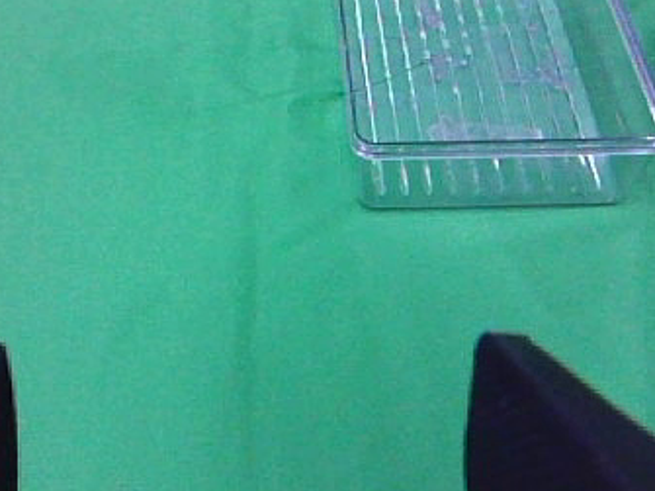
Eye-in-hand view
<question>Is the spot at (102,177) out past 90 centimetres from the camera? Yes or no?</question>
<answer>no</answer>
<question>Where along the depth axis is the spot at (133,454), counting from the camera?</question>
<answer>~37.4 centimetres</answer>
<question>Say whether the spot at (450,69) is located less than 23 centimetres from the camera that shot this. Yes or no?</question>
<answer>no</answer>
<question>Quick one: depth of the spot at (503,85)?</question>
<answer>~49.6 centimetres</answer>
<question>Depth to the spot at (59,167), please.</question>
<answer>~45.2 centimetres</answer>
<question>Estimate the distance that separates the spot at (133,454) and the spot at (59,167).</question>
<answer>~15.1 centimetres</answer>
